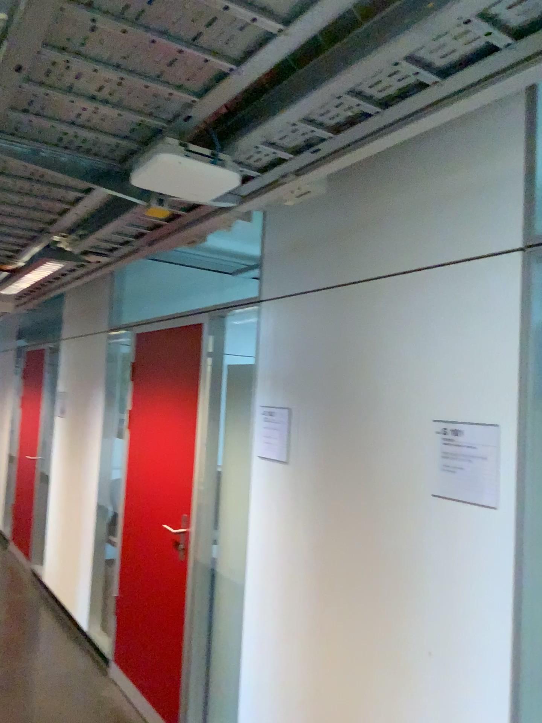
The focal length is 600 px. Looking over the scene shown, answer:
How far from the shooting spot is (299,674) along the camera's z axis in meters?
2.12

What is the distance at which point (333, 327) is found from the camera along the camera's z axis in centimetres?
213

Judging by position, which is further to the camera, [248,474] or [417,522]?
[248,474]

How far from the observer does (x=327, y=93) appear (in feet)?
3.76

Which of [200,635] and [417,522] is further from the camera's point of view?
[200,635]

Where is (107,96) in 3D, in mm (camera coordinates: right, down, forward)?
(-327, -518, 1207)

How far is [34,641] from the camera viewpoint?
403cm

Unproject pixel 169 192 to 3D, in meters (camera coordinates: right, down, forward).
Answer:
(-0.26, -0.42, 1.57)

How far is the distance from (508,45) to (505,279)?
2.19ft

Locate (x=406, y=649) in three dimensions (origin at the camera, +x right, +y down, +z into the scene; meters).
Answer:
(0.39, 0.85, 1.72)

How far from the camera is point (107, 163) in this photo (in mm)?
1536

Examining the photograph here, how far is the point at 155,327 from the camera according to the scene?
3.42m

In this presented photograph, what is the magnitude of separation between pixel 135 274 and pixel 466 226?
280cm

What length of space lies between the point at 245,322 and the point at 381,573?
140 centimetres

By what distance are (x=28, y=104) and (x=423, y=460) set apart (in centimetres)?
134

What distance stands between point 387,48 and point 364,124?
0.27 metres

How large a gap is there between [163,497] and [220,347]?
2.93 feet

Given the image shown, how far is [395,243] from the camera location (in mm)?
1899

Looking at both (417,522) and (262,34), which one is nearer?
(262,34)

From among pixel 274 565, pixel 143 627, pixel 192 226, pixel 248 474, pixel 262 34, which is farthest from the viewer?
pixel 143 627

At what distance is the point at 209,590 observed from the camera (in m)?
2.87

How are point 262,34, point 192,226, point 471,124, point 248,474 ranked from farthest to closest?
point 248,474 → point 192,226 → point 471,124 → point 262,34

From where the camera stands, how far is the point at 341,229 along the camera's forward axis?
2.12 m
